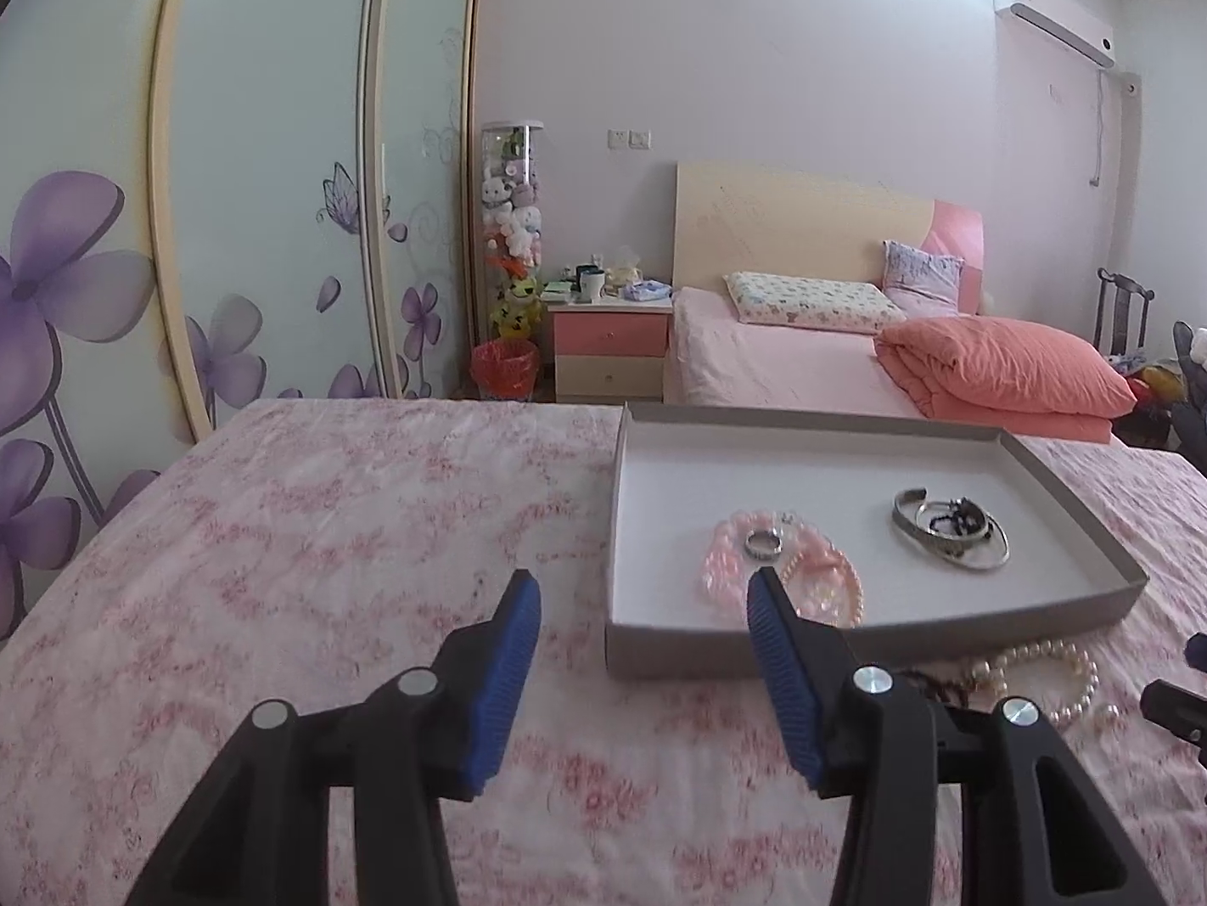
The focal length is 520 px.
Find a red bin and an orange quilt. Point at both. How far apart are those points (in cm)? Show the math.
Red bin: pixel (505, 368), depth: about 188.0 cm
Orange quilt: pixel (1003, 364), depth: about 104.0 cm
Gap across the image: about 139.6 cm
Depth gap = 188.0 - 104.0 = 84.0 cm
Straight-line distance = sqrt(gap across the image^2 + depth gap^2) = sqrt(139.6^2 + 84.0^2) = 162.9 cm
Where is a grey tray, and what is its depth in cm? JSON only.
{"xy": [1071, 606], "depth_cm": 19.4}
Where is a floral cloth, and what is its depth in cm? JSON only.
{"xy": [307, 547], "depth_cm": 26.2}
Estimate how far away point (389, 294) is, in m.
1.39
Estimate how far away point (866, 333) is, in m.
1.77
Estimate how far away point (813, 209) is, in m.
1.96
